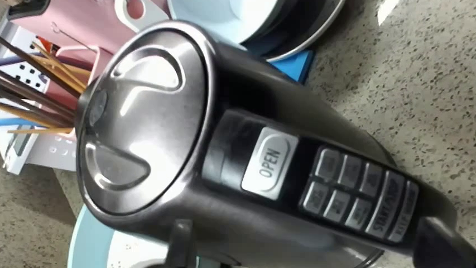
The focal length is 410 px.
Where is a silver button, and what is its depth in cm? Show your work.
Location: (339, 201)
Opposite edges: (331, 220), (343, 192)
Size in pixels = sqrt((343 - 331)^2 + (220 - 192)^2) = 30 px
Real size ≈ 1.3 cm
Distance from the camera = focal length * real size / size in pixels = 410 * 1.3 / 30 = 17.8 cm
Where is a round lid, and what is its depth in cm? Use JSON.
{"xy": [143, 105], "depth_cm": 21.3}
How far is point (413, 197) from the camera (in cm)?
19.0
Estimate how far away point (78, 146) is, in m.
0.259
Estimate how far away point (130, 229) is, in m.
0.209
